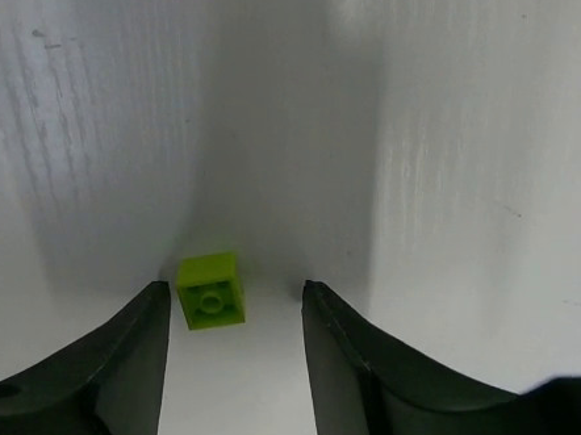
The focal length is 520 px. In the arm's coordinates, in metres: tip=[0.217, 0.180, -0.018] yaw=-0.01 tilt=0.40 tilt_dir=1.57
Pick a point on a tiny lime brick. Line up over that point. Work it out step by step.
Tiny lime brick: at (210, 292)
Where the gripper would land: (235, 294)
Offset right in the image ≈ -0.006 m
Offset up in the image ≈ 0.007 m
Image right, in the arm's axes = (cos(yaw), sin(yaw)) = (cos(-0.01), sin(-0.01)) = (1.000, -0.010)
Image up, in the arm's axes = (-sin(yaw), cos(yaw)) = (0.010, 1.000)
Move = offset right * image right + offset up * image up = -0.006 * (1.000, -0.010) + 0.007 * (0.010, 1.000) = (-0.006, 0.007) m
Target = tip + move = (0.217, 0.180) + (-0.006, 0.007) = (0.211, 0.187) m
Length of the move = sqrt((-0.006)^2 + 0.007^2) = 0.009 m
Lined up already (within 0.02 m)? 0.009 < 0.02, so yes
